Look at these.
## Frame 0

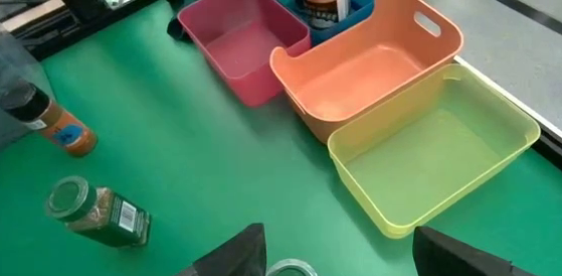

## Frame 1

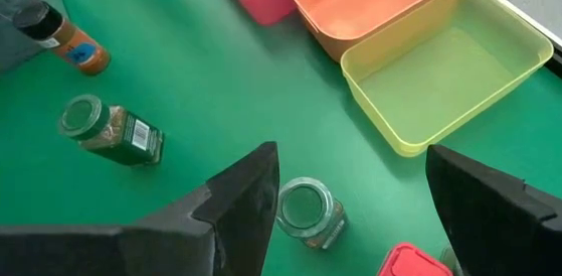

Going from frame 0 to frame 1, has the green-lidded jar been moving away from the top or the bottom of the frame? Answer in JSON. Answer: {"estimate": "the bottom"}
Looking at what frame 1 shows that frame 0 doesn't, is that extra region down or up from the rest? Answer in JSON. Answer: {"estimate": "down"}
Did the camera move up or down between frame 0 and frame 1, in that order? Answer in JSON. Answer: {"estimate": "down"}
